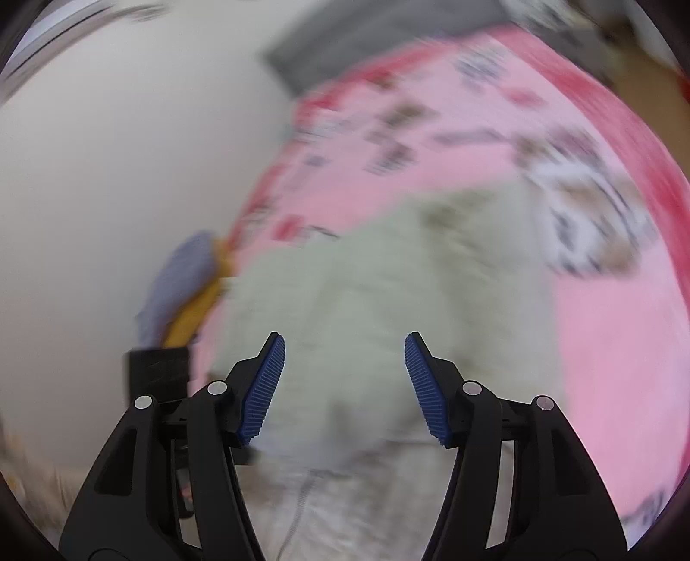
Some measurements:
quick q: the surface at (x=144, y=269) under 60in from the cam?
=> yes
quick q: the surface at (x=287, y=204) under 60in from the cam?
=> yes
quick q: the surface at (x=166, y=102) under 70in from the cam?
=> yes
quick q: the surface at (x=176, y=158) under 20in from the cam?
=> no
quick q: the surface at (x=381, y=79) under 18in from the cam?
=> no
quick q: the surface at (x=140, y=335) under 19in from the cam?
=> no
